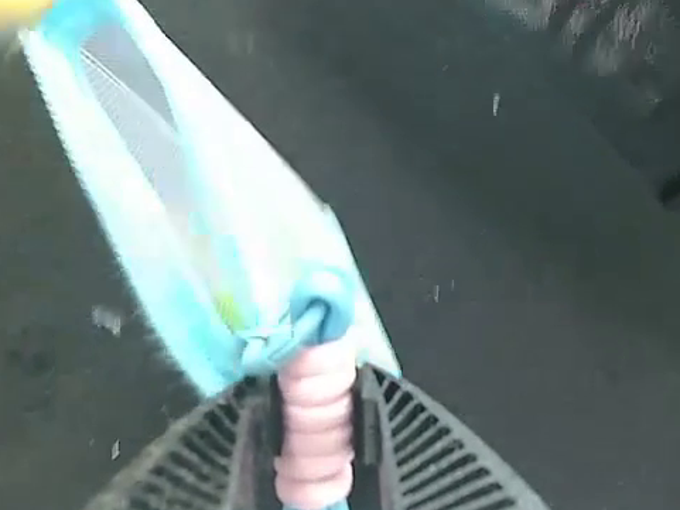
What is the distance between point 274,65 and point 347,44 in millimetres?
57

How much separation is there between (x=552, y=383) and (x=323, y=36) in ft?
0.886

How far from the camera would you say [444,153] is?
1.368 ft

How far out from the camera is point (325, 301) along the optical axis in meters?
0.123

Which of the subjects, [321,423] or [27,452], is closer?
[321,423]

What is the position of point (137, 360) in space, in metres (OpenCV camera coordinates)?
(-0.097, 0.051, 0.309)

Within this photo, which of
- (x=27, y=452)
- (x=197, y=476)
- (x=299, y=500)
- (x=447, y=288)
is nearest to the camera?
(x=197, y=476)

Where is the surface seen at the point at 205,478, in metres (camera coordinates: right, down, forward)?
(-0.020, 0.033, 0.094)

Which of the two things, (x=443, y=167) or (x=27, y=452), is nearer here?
(x=27, y=452)

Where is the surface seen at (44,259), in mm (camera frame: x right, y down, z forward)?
(-145, 2, 321)

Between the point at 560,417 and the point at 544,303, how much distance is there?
0.227 feet

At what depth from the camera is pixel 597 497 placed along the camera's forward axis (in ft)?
1.087

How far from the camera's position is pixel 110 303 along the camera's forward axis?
1.047 feet

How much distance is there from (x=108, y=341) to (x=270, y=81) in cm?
19.3

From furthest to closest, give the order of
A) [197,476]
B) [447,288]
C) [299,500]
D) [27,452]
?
[447,288] → [27,452] → [299,500] → [197,476]

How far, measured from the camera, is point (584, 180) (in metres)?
0.436

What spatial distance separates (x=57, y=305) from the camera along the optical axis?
31.2 cm

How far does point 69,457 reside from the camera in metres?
0.283

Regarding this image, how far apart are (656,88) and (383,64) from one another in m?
0.198

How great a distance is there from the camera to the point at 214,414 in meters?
0.109

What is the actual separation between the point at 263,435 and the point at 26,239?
10.11 inches

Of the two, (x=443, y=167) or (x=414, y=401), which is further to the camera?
(x=443, y=167)

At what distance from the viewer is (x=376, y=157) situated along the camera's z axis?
0.402 m
